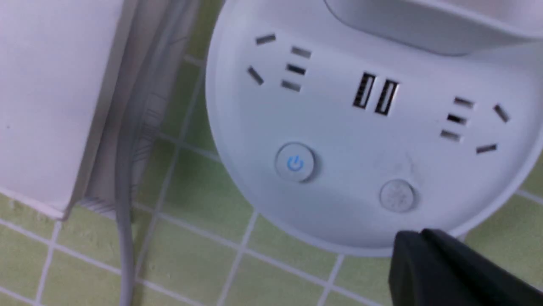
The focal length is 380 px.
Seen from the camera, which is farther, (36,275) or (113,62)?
(36,275)

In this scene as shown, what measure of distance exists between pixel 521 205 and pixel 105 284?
0.705ft

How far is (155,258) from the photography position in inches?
8.03

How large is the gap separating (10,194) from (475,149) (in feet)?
0.621

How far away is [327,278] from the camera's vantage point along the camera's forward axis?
0.652ft

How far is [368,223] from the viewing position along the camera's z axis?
15.9 centimetres

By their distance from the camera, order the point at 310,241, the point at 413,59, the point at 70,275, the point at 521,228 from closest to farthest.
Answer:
the point at 413,59 < the point at 310,241 < the point at 521,228 < the point at 70,275

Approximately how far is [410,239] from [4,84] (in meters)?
0.159

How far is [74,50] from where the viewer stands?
0.147 metres

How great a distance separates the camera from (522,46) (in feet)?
0.462

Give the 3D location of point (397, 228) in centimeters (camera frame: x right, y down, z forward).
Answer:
(4.8, 2.8, 15.9)

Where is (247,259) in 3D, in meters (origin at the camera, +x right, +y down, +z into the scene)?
(-0.017, 0.052, 0.200)

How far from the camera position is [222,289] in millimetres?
205

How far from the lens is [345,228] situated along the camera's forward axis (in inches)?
6.32

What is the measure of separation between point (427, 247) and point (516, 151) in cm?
7.9

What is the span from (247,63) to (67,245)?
0.142 m

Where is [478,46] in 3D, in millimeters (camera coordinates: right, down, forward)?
(60, -34, 118)

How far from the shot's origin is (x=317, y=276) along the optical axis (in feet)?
0.653

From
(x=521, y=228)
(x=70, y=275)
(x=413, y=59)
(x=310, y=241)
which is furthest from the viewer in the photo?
(x=70, y=275)

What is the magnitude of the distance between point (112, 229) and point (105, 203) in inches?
0.65

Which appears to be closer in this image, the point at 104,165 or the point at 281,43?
the point at 281,43

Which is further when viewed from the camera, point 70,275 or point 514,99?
point 70,275

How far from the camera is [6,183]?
158 mm
